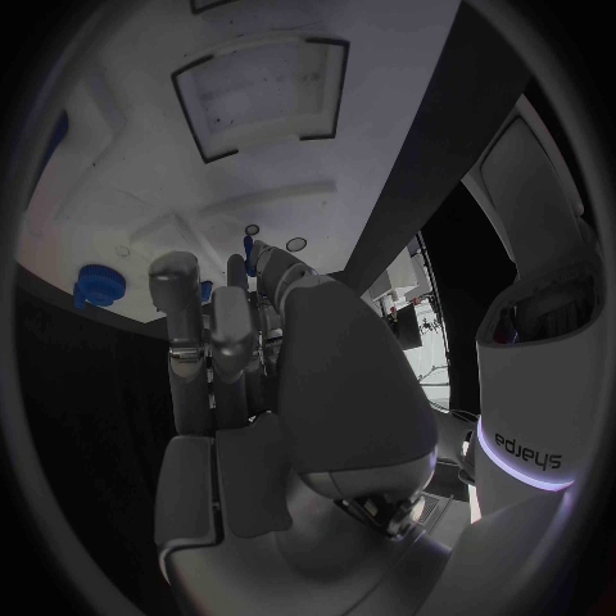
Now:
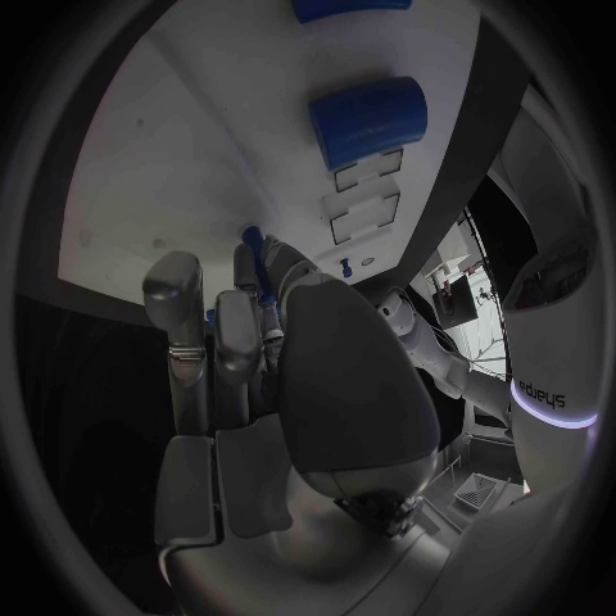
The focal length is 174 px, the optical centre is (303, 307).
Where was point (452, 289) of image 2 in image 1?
[398, 316]
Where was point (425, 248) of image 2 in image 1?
[382, 253]
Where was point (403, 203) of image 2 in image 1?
[360, 130]
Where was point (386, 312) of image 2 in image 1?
hidden
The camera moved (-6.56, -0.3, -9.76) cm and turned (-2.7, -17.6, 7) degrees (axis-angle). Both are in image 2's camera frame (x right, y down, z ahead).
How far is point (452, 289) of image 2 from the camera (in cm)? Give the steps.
Same point in image 1: (398, 316)
Lens distortion: too large to triangulate
Depth ~ 137.6 cm
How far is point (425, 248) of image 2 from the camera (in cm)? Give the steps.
Same point in image 1: (382, 253)
Lens distortion: too large to triangulate
Depth ~ 30.9 cm
